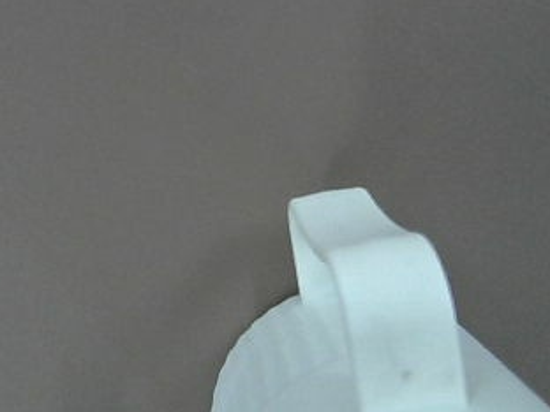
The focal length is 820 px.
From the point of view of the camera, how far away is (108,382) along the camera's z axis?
22.4cm

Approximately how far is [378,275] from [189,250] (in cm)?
8.4

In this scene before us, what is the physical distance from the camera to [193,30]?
208 mm

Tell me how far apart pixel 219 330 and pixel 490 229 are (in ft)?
0.253

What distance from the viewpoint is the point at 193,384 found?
226 millimetres

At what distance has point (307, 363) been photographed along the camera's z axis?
0.180m

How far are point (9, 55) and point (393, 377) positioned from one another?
0.126 m

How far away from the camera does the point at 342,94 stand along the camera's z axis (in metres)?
0.216

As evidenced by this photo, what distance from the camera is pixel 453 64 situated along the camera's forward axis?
0.218 metres

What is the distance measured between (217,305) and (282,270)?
0.066 ft

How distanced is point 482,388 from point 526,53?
9.9 cm

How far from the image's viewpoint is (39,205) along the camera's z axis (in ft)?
0.696

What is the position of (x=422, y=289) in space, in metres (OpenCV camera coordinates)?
(0.025, 0.014, 0.146)

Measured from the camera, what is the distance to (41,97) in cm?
20.7

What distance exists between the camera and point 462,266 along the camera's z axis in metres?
0.228

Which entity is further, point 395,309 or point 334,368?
point 334,368

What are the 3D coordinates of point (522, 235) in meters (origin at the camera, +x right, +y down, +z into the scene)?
(0.065, 0.008, 0.228)

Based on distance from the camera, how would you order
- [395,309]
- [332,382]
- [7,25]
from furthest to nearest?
[7,25] → [332,382] → [395,309]

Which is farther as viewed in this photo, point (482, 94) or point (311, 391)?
point (482, 94)

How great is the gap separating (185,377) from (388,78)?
97mm

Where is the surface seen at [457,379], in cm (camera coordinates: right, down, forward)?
(3.1, 3.0, 14.8)

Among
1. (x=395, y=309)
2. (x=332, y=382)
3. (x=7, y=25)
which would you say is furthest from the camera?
(x=7, y=25)

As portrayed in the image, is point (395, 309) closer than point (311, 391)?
Yes
